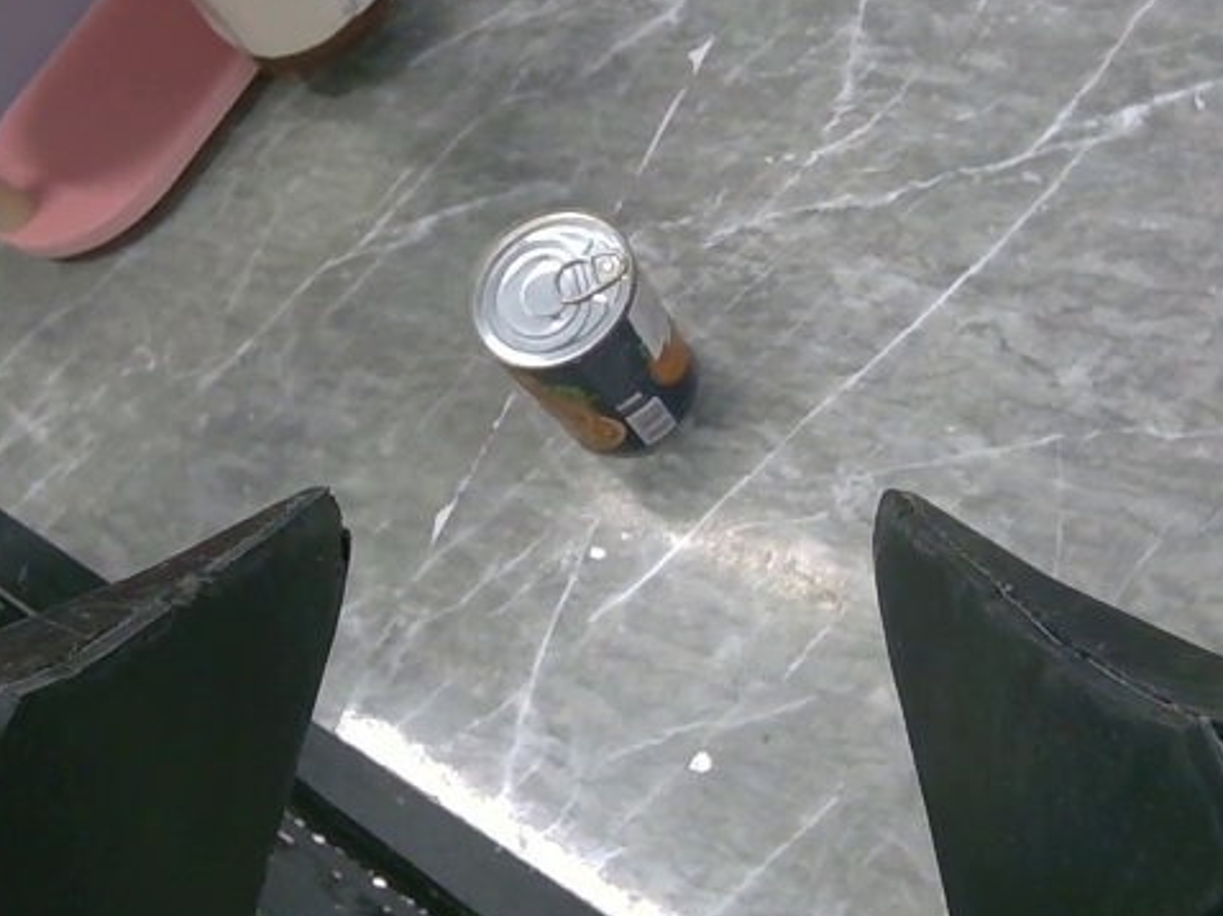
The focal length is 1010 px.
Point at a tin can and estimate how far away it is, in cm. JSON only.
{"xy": [566, 313], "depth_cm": 40.9}
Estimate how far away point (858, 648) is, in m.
0.425
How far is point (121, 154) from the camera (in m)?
0.665
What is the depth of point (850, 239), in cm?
50.4
